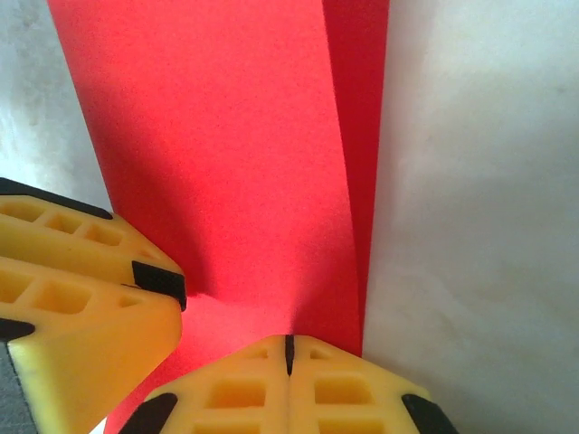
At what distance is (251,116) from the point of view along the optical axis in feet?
0.286

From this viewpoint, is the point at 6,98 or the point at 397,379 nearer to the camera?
the point at 397,379

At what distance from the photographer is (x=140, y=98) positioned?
0.107m

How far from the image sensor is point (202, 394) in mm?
65

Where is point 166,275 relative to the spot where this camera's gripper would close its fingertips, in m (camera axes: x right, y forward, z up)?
(-0.037, 0.013, 0.019)

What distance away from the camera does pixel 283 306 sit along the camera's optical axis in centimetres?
9.5

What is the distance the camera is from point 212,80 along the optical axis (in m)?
0.091

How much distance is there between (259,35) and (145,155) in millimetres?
57

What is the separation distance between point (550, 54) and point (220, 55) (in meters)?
0.068

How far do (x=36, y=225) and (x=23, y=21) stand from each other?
0.125 meters

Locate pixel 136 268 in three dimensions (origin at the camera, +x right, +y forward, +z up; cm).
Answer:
(-4.5, 10.4, -1.4)

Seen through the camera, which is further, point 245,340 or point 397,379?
point 245,340

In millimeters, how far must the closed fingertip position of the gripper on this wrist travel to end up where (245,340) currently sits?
20

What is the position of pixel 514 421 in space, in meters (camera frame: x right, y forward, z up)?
(0.041, 0.065, -0.037)

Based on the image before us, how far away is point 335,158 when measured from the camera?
77 millimetres

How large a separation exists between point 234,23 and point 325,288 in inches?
2.60

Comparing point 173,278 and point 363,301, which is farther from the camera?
point 173,278

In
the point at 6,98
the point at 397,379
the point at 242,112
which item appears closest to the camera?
the point at 397,379

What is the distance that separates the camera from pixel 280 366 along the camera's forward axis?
7.4cm

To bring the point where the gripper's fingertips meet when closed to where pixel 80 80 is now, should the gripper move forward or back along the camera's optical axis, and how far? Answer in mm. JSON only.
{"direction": "forward", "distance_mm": 28}

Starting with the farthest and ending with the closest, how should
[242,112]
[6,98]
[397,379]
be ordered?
1. [6,98]
2. [242,112]
3. [397,379]

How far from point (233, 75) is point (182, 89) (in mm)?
20

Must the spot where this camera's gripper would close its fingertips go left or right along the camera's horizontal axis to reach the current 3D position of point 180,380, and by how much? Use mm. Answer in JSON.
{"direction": "left", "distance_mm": 22}

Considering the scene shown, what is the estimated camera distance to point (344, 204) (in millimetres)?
78

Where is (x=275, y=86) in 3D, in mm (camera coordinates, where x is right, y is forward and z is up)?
(-3, 81, 31)

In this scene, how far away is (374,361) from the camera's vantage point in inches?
3.17
